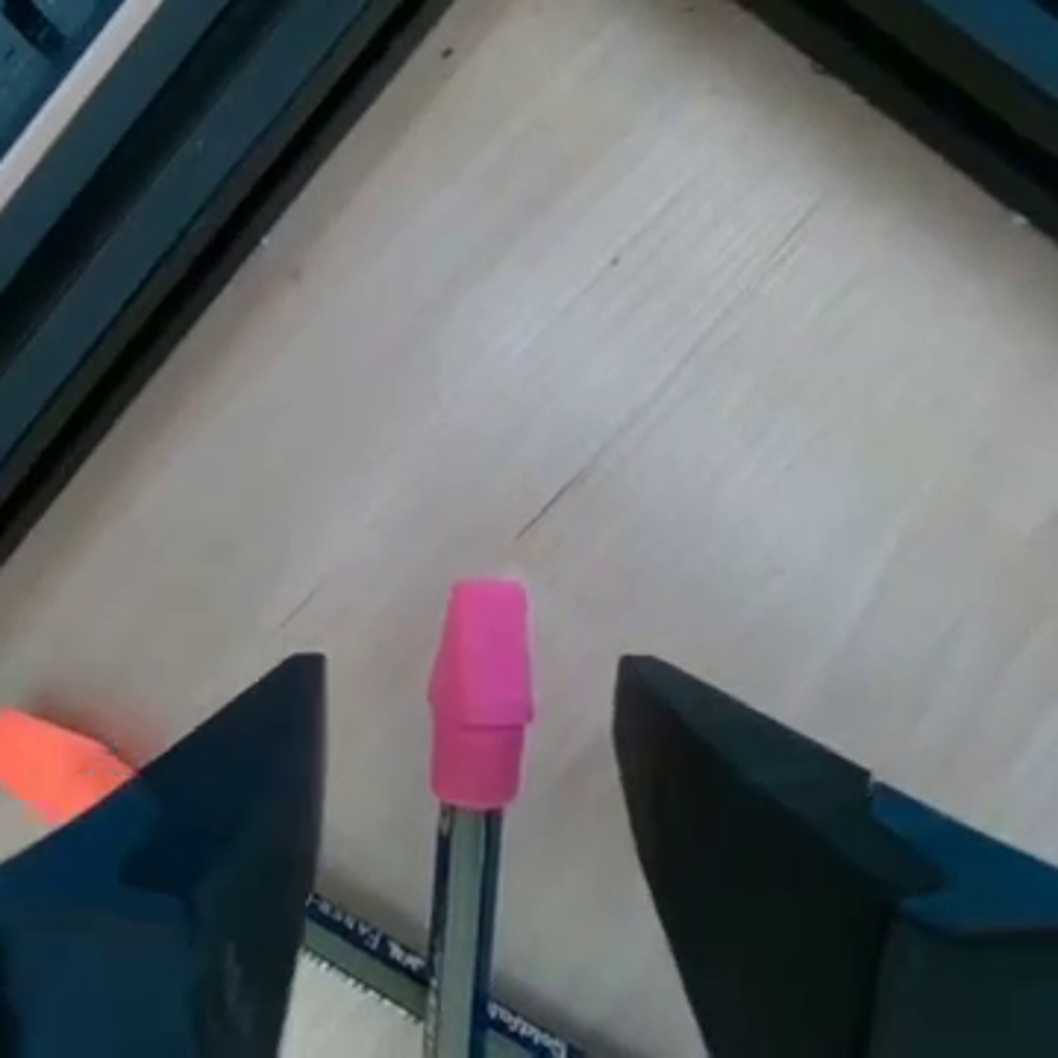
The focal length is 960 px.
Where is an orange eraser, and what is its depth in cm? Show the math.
Position in the image: (57, 765)
Edge pixels: (20, 797), (72, 733)
Size in the image = √((72 - 20)² + (797 - 733)²) = 82 px
Actual size ≈ 1.1 cm
Distance from the camera = focal length × actual size / size in the image = 960 × 1.1 / 82 = 12.9 cm
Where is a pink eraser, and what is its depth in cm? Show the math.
Position in the image: (480, 665)
Edge pixels: (480, 580), (480, 809)
Size in the image = 809 - 580 = 229 px
Actual size ≈ 2.6 cm
Distance from the camera = focal length × actual size / size in the image = 960 × 2.6 / 229 = 10.9 cm
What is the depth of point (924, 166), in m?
0.117
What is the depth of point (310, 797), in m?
0.089
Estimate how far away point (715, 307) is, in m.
0.121
